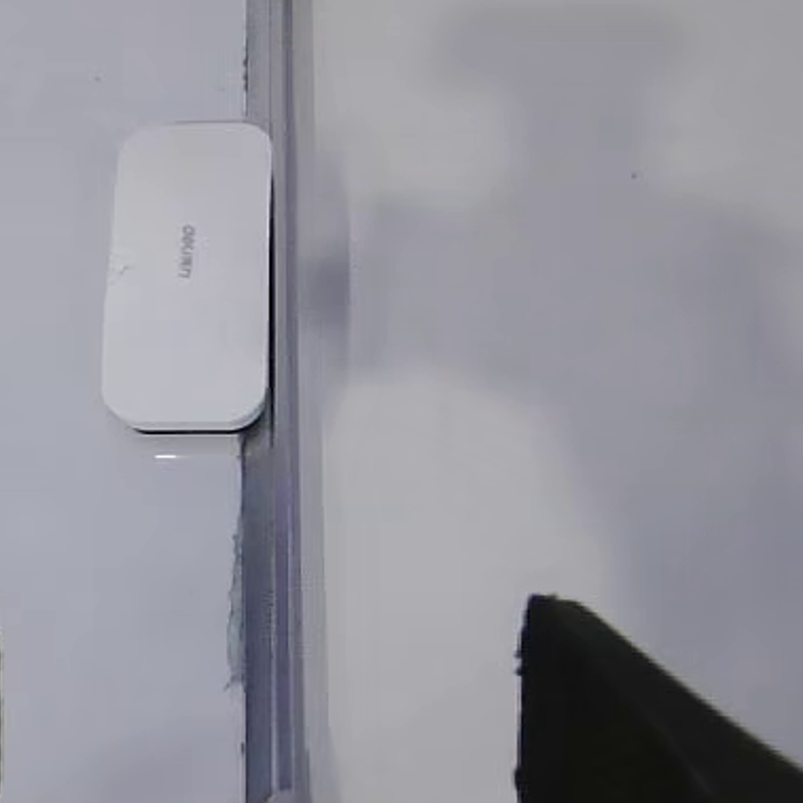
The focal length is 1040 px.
### the white eraser near (185,310), width
A rough figure will do. Tell me briefly.
The white eraser near (185,310): about 6 cm.

### How far is the white eraser near (185,310) from where the picture was taken? A rough figure will do. Tell me briefly.
Somewhere near 39 cm.

